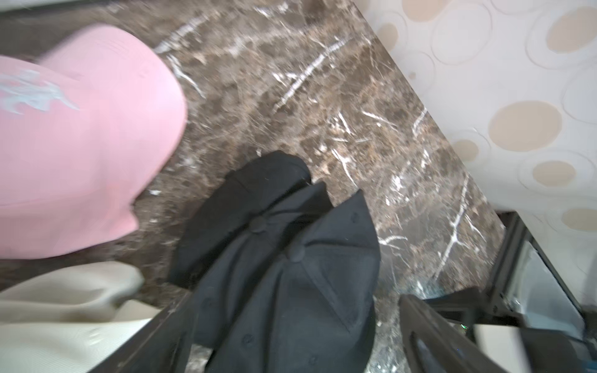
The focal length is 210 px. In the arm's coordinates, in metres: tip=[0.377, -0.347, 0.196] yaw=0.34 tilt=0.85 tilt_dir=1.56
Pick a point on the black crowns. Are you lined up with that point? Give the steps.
Black crowns: pixel (284, 258)
Going straight down, the gripper lands at: (260, 284)
Offset right in the image ≈ 0.018 m
Offset up in the image ≈ 0.018 m
Image right, in the arm's axes = (cos(yaw), sin(yaw)) = (cos(0.34), sin(0.34)) = (0.943, 0.333)
Image up, in the arm's axes = (-sin(yaw), cos(yaw)) = (-0.333, 0.943)
Move = offset right × image right + offset up × image up = 0.018 × (0.943, 0.333) + 0.018 × (-0.333, 0.943) = (0.011, 0.023) m
Target = tip + move = (0.377, -0.347) + (0.011, 0.023) = (0.388, -0.324) m
Length of the move = √(0.011² + 0.023²) = 0.025 m
Lined up (within 0.02 m)? 0.025 ≥ 0.02, so no
